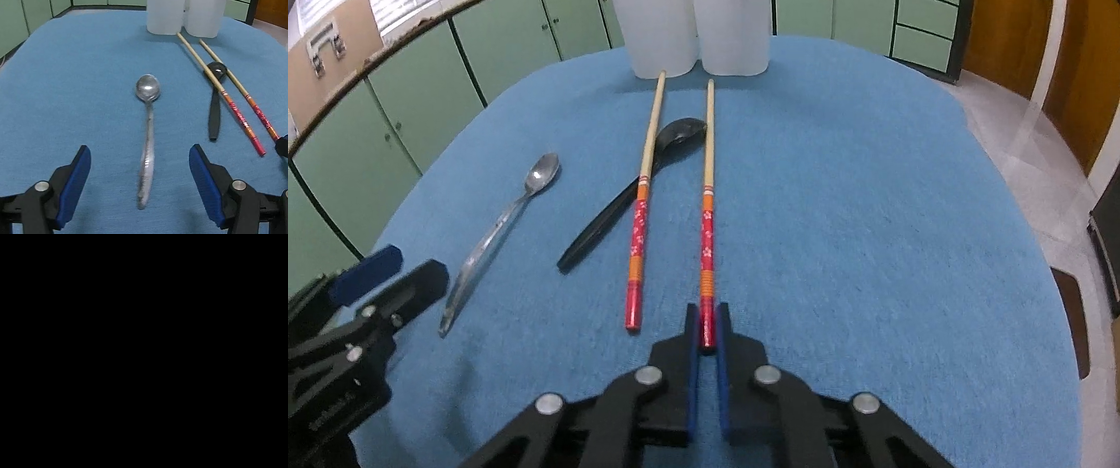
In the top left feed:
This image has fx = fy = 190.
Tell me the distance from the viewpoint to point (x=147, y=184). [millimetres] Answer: 149 millimetres
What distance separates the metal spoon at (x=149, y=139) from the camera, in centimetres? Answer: 17.7 centimetres
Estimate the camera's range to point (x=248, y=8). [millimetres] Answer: 1604 millimetres
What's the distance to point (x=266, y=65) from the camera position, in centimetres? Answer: 28.6 centimetres
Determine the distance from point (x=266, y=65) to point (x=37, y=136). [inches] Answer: 14.3 inches
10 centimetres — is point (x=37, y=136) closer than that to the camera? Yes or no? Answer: no
